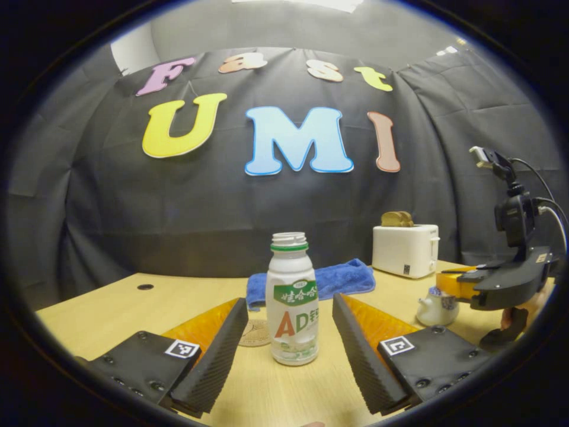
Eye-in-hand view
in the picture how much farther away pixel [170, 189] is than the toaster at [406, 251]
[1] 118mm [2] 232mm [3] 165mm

1

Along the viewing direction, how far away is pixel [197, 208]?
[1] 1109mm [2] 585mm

2

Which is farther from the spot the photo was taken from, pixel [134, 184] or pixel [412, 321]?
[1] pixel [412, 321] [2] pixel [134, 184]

2

